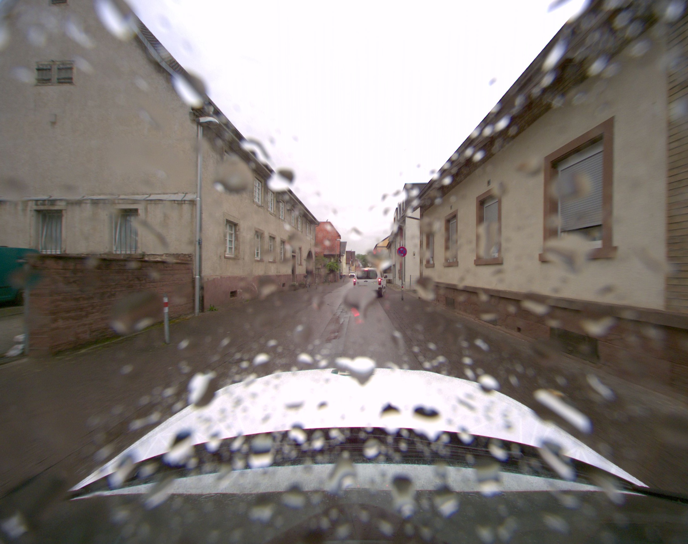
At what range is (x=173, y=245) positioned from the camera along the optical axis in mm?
8566

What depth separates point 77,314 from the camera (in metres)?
4.70

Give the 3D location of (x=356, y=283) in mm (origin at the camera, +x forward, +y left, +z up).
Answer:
(15606, -480, -753)

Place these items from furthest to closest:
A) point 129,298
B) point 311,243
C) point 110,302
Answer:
point 311,243 > point 129,298 > point 110,302

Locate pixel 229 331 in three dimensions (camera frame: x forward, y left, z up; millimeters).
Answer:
(6245, 2886, -1457)

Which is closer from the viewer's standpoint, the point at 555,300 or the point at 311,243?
the point at 555,300

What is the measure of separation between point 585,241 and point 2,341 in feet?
35.6

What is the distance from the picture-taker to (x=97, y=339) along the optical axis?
5052mm

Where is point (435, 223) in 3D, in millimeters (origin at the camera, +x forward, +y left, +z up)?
(12012, -4058, 2178)

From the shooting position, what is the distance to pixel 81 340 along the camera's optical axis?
4777 mm

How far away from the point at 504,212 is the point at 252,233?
1088cm

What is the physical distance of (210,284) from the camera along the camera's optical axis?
927 cm

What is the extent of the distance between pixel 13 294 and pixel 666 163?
14.5 m

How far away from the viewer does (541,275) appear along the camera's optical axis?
520 cm

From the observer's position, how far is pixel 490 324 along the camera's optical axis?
23.1 feet

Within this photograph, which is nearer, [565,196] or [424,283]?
[565,196]

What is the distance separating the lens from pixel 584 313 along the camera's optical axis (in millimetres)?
4201

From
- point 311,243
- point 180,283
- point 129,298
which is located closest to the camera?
point 129,298

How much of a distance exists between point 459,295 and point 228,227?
965 centimetres

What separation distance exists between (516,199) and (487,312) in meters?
3.07

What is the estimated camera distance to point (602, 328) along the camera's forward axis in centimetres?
389

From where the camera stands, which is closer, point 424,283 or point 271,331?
point 271,331

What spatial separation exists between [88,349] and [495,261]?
9.12 metres
